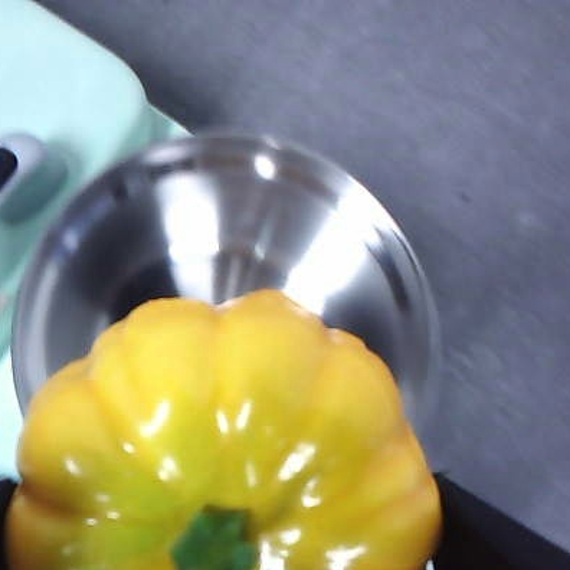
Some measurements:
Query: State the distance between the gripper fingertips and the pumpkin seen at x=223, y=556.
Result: 3.4 centimeters
